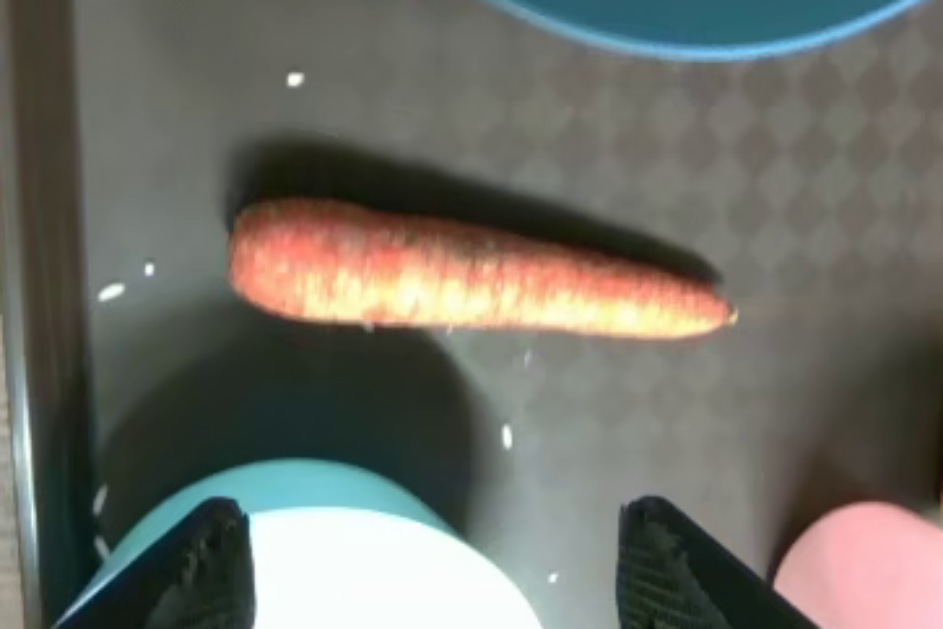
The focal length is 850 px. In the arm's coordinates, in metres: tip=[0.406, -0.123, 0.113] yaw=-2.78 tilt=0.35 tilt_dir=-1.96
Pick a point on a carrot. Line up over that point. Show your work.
Carrot: pixel (336, 263)
Spot straight below the gripper: (318, 316)
Error right in the picture ≈ 0.004 m
Error up in the picture ≈ 0.011 m
Picture right, in the arm's axes = (cos(yaw), sin(yaw)) = (cos(-2.78), sin(-2.78)) = (-0.935, -0.354)
Picture up, in the arm's axes = (-sin(yaw), cos(yaw)) = (0.354, -0.935)
Move = error right · picture right + error up · picture up = 0.004 · (-0.935, -0.354) + 0.011 · (0.354, -0.935) = (0.000, -0.012) m
Goal = tip + move = (0.406, -0.123) + (0.000, -0.012) = (0.406, -0.135) m
Length of the move = √(0.000² + (-0.012)²) = 0.012 m
Lined up before the move (within 0.02 m)? 0.012 < 0.02, so yes
